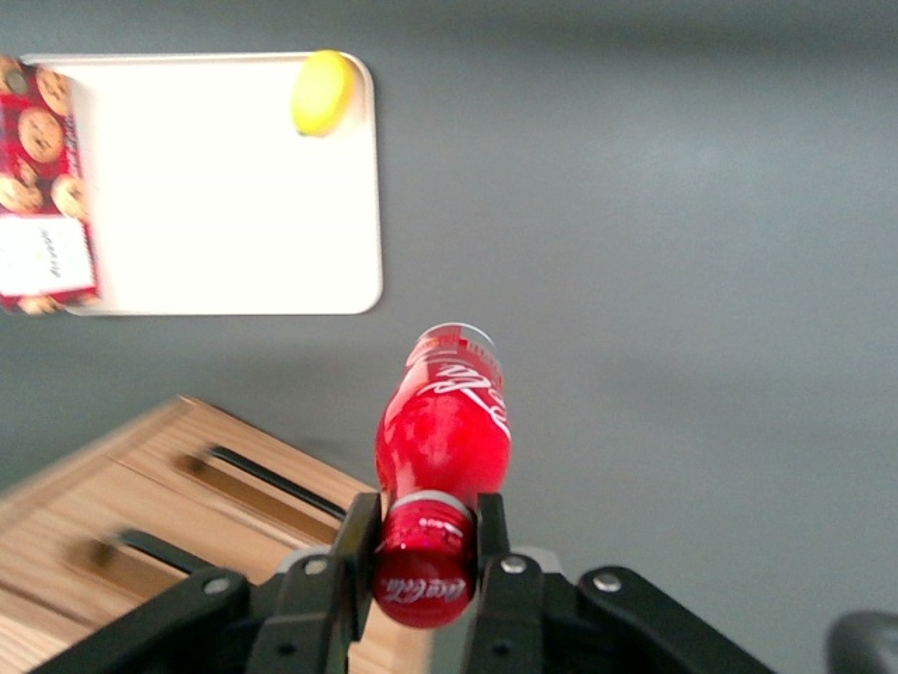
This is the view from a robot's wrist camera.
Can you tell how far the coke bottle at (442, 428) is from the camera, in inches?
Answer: 7 inches
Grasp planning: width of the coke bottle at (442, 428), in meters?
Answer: 0.04 meters
